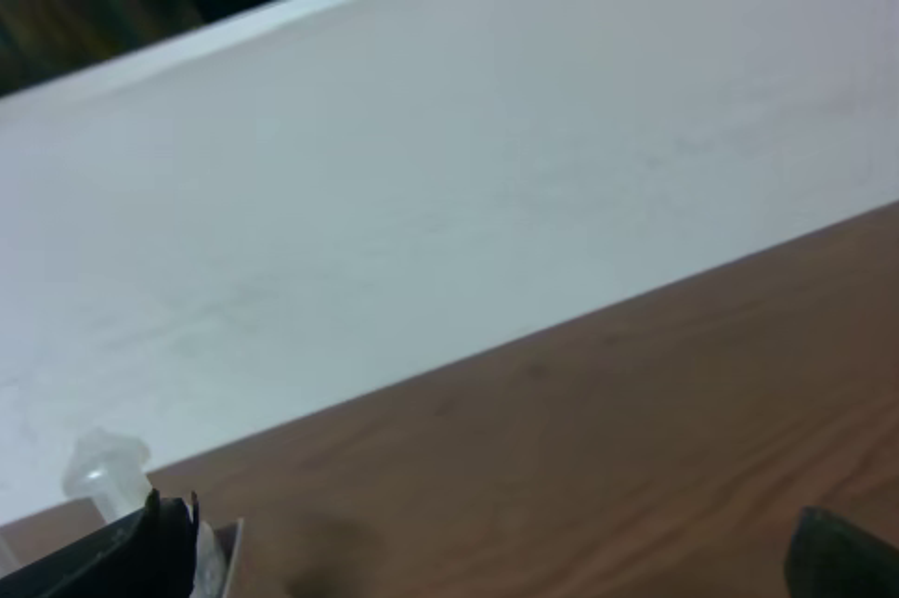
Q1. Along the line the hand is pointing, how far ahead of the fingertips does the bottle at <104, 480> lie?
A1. Approximately 0.130 m.

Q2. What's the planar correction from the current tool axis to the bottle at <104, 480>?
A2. It's 0.162 m left and 0.091 m down.

